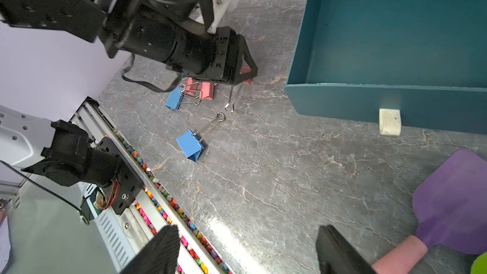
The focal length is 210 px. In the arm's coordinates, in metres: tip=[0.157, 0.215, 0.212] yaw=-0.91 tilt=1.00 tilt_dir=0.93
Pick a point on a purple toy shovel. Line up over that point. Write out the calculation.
Purple toy shovel: pixel (471, 204)
Where the gripper would land: (307, 239)
Gap right in the picture ≈ 0.166 m
Gap up in the picture ≈ 0.032 m
Picture right, in the arm's axes = (cos(yaw), sin(yaw)) = (cos(-0.91), sin(-0.91)) = (0.614, -0.790)
Picture up, in the arm's axes = (-sin(yaw), cos(yaw)) = (0.790, 0.614)
Move = gap right · picture right + gap up · picture up = 0.166 · (0.614, -0.790) + 0.032 · (0.790, 0.614) = (0.127, -0.111) m
New position = tip + move = (0.157, 0.215) + (0.127, -0.111) = (0.284, 0.104) m
Distance to move = √(0.127² + (-0.111)²) = 0.169 m
Lined up before the move (within 0.02 m)? 0.169 ≥ 0.02, so no
